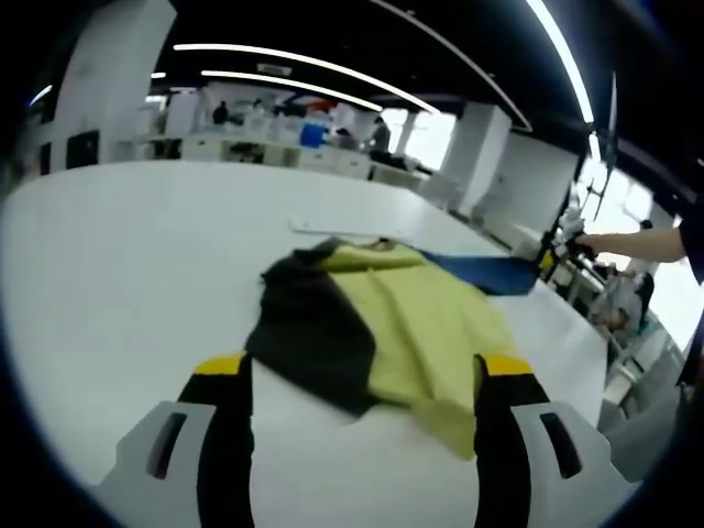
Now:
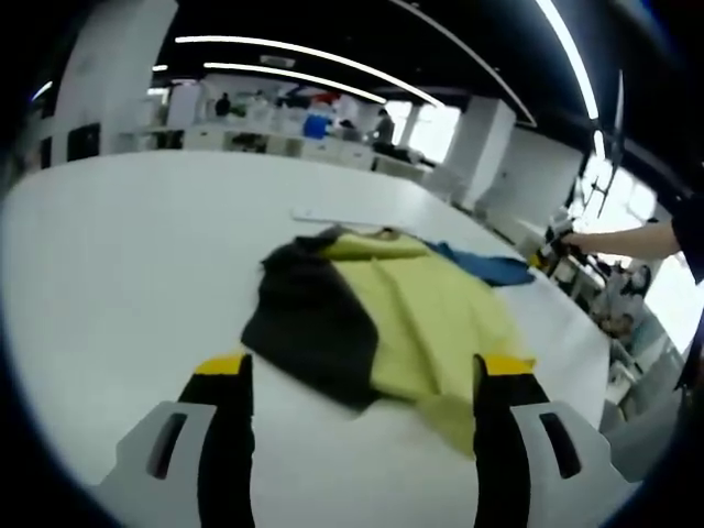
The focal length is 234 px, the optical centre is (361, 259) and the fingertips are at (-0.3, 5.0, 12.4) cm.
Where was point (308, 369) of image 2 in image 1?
[307, 376]
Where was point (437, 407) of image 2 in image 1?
[431, 411]
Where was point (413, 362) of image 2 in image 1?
[408, 369]
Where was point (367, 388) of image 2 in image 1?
[365, 394]
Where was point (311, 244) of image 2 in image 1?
[309, 257]
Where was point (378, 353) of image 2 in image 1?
[376, 361]
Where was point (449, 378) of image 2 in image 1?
[443, 384]
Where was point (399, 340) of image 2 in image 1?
[396, 348]
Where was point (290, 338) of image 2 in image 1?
[291, 348]
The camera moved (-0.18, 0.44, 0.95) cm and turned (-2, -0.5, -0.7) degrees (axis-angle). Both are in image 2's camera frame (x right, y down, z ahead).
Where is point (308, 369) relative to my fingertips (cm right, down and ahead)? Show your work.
Match in image 1: (307, 376)
Lens distortion: too large to triangulate
Depth by eye ~ 16.0 cm
Right of the camera ~ -4.0 cm
Down from the camera ~ 8.4 cm
Offset = (right, down, depth) - fingertips = (-4.0, 8.4, 16.0) - (-0.3, 5.0, 12.4) = (-3.7, 3.4, 3.6) cm
Would closing now pinch that exact spot? no
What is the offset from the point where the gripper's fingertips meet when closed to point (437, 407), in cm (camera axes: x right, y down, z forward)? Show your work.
Match in image 1: (431, 411)
Lens distortion: too large to triangulate
Depth by eye ~ 14.8 cm
Right of the camera ~ 5.9 cm
Down from the camera ~ 11.5 cm
Offset = (right, down, depth) - fingertips = (5.9, 11.5, 14.8) - (-0.3, 5.0, 12.4) = (6.2, 6.5, 2.4) cm
Would closing now pinch that exact spot? no
